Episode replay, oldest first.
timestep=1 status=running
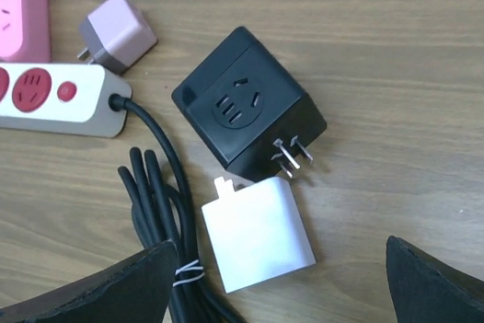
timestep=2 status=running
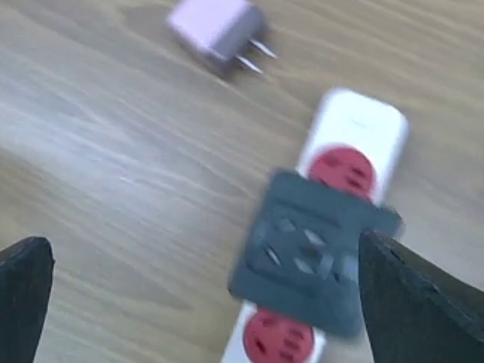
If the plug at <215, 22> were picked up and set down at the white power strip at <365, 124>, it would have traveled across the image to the right.
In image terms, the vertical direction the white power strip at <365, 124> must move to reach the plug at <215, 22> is up.
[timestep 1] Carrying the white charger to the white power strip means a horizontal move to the left in the frame.
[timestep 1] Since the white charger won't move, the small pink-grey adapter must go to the right in the image to meet it.
